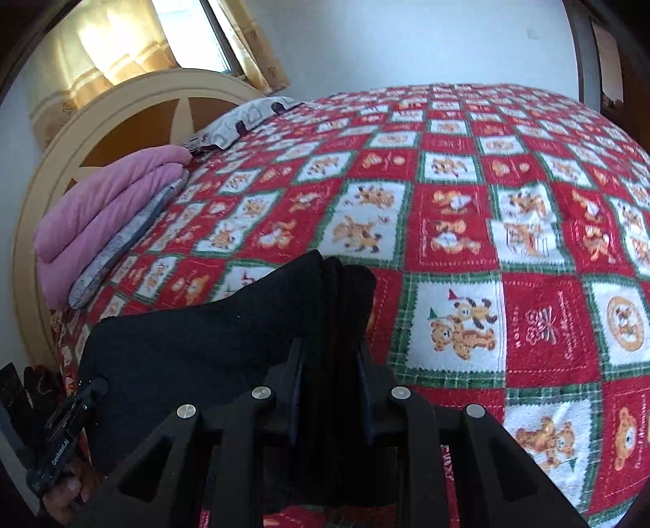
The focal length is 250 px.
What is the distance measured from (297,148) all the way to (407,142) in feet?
0.772

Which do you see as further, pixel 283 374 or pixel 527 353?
pixel 527 353

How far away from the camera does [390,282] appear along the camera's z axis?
197 mm

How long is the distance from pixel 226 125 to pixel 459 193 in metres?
0.879

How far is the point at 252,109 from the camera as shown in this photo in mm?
848

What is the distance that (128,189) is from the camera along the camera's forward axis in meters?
0.457

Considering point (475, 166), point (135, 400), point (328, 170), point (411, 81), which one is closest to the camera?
point (135, 400)

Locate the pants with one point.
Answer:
(211,337)

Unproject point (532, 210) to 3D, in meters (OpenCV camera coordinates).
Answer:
(0.225, -0.077, 0.197)

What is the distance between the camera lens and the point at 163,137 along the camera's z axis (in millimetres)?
796

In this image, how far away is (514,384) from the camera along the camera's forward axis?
11.6 cm

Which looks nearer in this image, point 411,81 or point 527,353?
point 527,353

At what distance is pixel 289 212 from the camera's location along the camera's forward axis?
0.308 meters

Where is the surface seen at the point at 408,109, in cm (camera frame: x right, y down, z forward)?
(20.5, -43.7, 50.7)

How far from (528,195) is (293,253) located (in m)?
0.283

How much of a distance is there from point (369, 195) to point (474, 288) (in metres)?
0.170

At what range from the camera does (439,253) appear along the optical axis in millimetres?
203

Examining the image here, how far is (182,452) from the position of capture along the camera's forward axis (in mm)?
46
